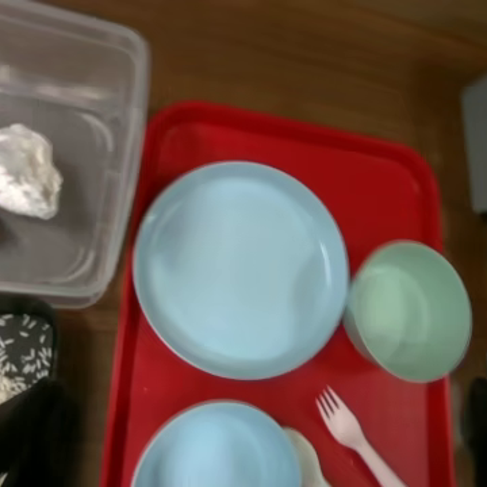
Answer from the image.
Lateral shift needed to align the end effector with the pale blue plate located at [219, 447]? It's 3.9 cm to the left.
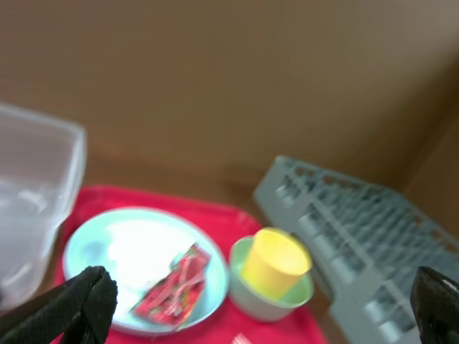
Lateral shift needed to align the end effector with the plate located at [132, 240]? It's 16.9 cm to the left.
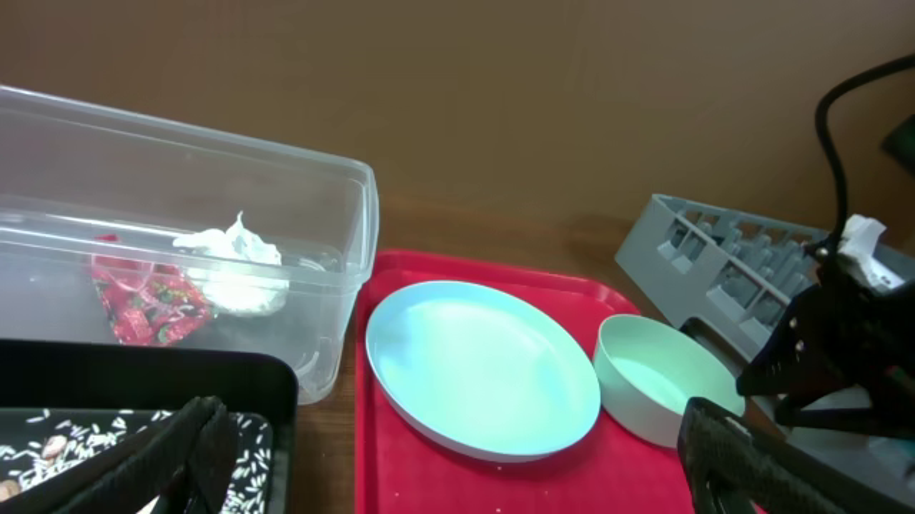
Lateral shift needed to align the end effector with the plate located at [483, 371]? It's 2.0 cm to the right.
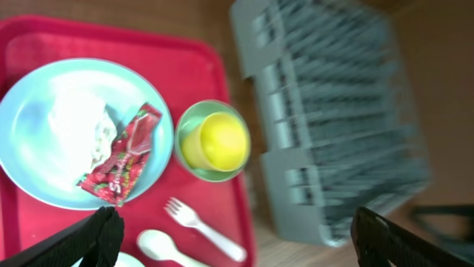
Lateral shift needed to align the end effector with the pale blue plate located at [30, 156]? It's 22.8 cm to the left.
